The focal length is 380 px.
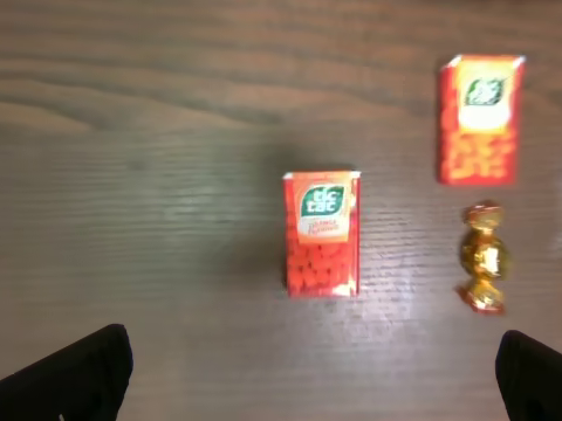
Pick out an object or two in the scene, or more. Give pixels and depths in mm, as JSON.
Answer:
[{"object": "orange box", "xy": [322, 234], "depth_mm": 188}]

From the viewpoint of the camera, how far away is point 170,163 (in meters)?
0.198

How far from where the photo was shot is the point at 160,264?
202 millimetres

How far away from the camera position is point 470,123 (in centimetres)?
18.5

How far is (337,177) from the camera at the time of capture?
18.5cm

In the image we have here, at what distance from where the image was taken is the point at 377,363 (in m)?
0.206

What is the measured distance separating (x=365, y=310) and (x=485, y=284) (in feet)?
0.216

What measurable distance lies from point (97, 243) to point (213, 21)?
0.128 m

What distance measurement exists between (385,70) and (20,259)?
0.212 m

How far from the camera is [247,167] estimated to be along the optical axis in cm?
19.9

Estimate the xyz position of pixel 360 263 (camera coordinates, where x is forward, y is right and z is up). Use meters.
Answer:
(0.202, 0.043, -0.029)

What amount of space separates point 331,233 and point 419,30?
11.6 cm

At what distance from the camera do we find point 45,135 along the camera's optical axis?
7.76 inches

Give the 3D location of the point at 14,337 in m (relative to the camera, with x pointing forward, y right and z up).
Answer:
(0.204, -0.138, -0.066)

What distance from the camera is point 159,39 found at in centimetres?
19.4
